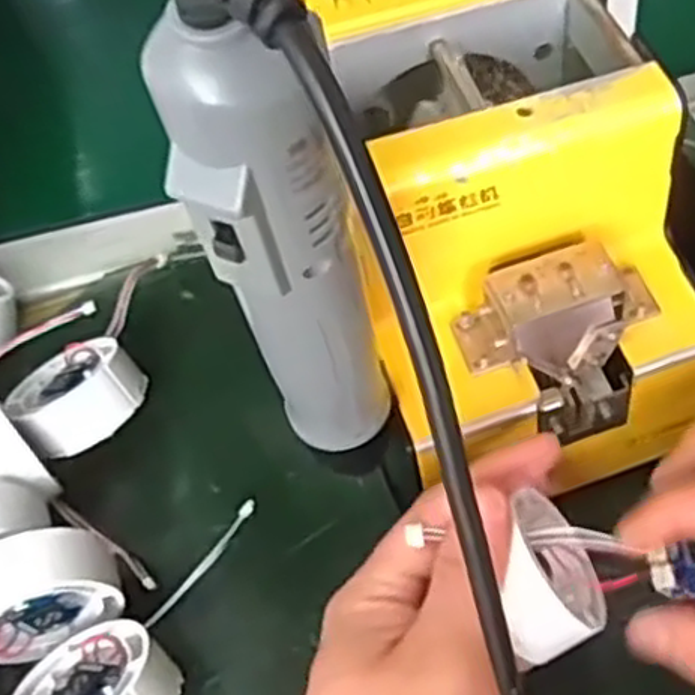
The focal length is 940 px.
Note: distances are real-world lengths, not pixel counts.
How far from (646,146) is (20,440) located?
0.872 feet

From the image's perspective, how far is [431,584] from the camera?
0.28 meters

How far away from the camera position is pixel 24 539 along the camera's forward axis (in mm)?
350

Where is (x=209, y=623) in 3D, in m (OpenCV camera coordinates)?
(-0.051, 0.106, 0.372)

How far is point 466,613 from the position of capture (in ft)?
0.90

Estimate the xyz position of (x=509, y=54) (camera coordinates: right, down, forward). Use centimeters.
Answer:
(6.7, -11.9, 38.1)

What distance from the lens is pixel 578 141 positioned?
12.14 inches

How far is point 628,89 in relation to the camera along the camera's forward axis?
0.31 metres

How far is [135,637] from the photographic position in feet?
1.14

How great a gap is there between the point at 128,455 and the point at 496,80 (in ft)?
0.75

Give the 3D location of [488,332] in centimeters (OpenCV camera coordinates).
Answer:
(5.3, -0.5, 34.0)

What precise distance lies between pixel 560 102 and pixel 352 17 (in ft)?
0.29

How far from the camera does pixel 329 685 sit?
264 millimetres

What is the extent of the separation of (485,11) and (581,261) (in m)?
0.11

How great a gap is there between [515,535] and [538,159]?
123 mm

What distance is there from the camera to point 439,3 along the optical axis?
13.96 inches

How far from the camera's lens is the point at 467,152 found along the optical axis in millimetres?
304
